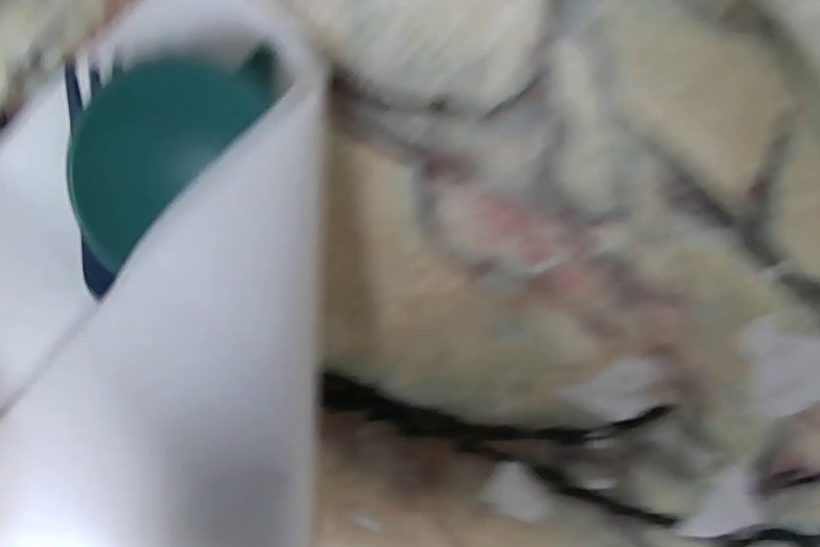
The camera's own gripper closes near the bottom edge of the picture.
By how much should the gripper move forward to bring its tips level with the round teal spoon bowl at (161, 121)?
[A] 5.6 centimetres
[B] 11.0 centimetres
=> A
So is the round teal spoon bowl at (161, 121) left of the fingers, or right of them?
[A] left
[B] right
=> A
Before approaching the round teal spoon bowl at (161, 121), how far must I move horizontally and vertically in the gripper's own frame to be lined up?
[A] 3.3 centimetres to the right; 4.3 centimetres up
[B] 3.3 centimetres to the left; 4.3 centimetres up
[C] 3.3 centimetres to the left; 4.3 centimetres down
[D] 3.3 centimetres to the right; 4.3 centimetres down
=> B
